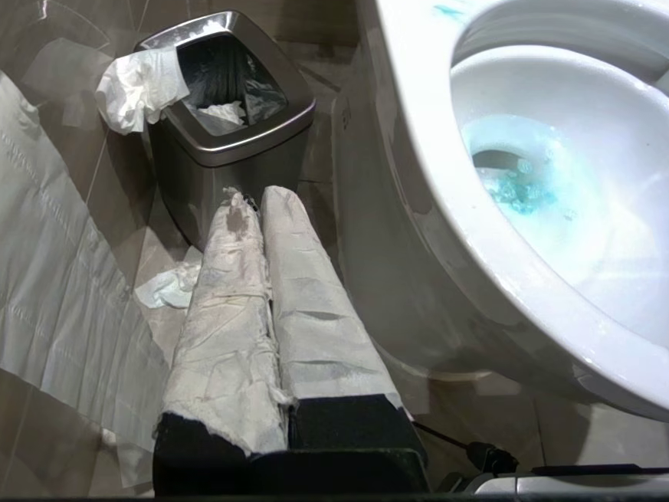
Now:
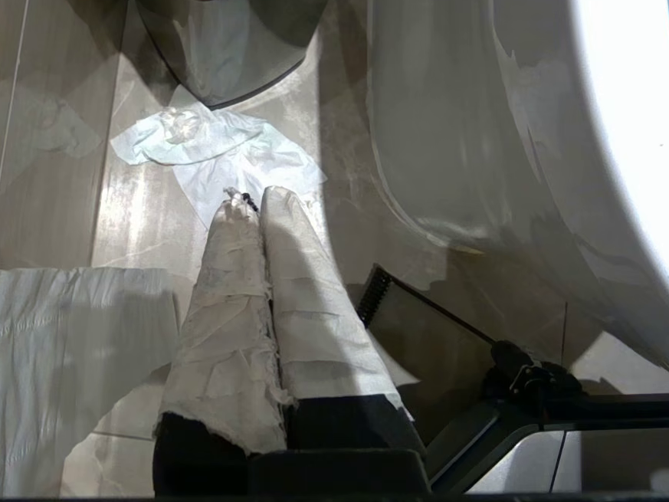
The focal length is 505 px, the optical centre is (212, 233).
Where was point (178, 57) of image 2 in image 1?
[191, 226]
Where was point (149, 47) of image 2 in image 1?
[169, 222]
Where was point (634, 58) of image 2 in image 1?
[452, 167]
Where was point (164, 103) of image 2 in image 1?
[179, 260]
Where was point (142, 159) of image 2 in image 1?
[160, 303]
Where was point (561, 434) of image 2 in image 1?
[514, 481]
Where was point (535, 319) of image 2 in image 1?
[513, 442]
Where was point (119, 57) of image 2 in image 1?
[146, 229]
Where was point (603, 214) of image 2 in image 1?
[457, 252]
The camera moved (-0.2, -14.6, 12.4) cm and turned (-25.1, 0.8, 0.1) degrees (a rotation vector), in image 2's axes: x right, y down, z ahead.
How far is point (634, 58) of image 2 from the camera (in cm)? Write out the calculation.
In image 1: (452, 167)
Lens distortion: small
Without the rotation = (452, 167) rotated by (25.1, -0.8, -0.1) degrees = (484, -88)
Parallax in x = 484 - 634 = -150 px
Pixels from centre = 484 - 212 = 272 px
Depth = (focal length * move right - pixels from centre * move ahead) / parallax = (505 * (-0.2) - 272 * 12.4) / (-150) = (-101 - 3372.8) / (-150) = -3473.8 / (-150) = 23.2 cm
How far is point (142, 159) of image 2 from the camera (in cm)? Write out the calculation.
In image 1: (160, 303)
Lens distortion: small
Without the rotation = (160, 303) rotated by (25.1, -0.8, -0.1) degrees = (151, 77)
Parallax in y = 77 - 159 = -82 px
Pixels from centre = 77 - 233 = -156 px
Depth = (focal length * move down - pixels from centre * move ahead) / parallax = (505 * (-14.6) - (-156) * 12.4) / (-82) = (-7373 - (-1934.4)) / (-82) = -5438.6 / (-82) = 66.3 cm
